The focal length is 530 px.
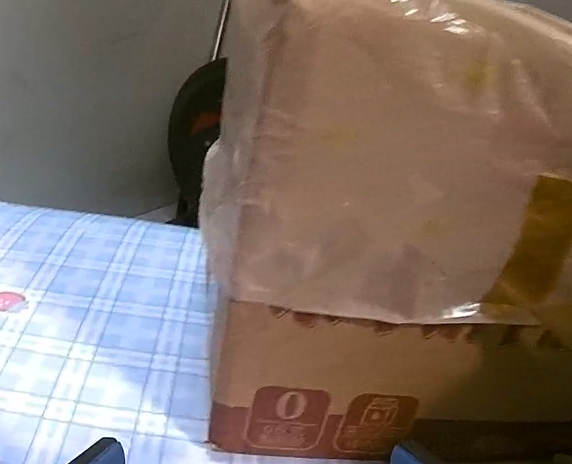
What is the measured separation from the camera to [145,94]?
1372 millimetres

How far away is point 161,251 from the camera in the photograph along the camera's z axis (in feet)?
1.415

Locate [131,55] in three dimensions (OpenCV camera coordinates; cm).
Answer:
(-39.3, -47.6, 128.7)

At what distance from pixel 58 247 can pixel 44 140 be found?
88.4 centimetres

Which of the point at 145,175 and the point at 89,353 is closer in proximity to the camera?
the point at 89,353

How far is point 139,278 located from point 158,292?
0.96 inches

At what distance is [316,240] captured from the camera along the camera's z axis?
7.57 inches

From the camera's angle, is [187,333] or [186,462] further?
[187,333]

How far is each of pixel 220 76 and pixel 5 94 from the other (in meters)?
0.519

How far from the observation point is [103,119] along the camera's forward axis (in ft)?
4.234

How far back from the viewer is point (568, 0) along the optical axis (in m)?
1.008

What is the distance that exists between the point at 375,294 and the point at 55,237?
0.314m

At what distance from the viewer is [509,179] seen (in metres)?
0.187

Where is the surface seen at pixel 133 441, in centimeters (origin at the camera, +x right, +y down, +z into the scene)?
(-7.9, 10.6, 24.6)

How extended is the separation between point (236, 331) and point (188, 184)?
1196 mm

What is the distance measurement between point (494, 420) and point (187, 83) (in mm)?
1242

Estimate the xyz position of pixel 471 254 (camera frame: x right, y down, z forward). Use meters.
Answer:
(0.074, 0.007, 0.200)

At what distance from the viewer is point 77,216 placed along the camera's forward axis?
464mm

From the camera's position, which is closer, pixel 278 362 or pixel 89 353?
pixel 278 362

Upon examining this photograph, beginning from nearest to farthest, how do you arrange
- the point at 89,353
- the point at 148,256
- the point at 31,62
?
the point at 89,353 → the point at 148,256 → the point at 31,62

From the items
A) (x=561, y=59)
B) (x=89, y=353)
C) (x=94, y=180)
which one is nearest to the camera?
(x=561, y=59)

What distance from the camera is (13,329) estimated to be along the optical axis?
304 millimetres

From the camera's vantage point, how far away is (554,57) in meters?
0.165
